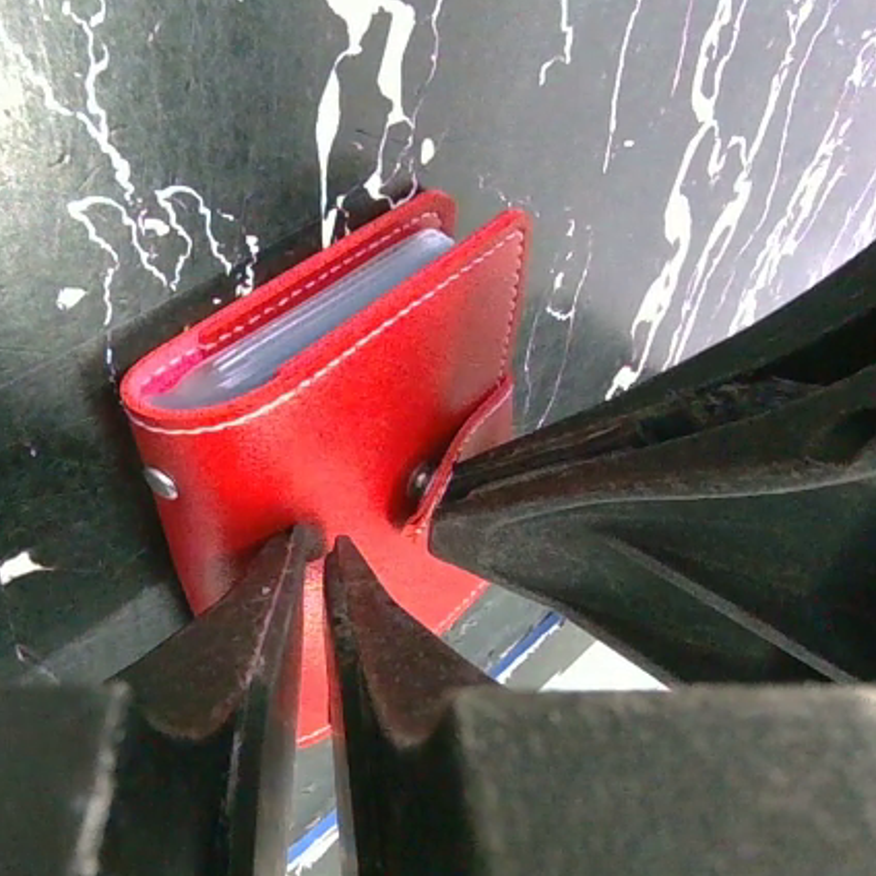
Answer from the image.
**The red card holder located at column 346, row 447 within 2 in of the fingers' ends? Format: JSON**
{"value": true}

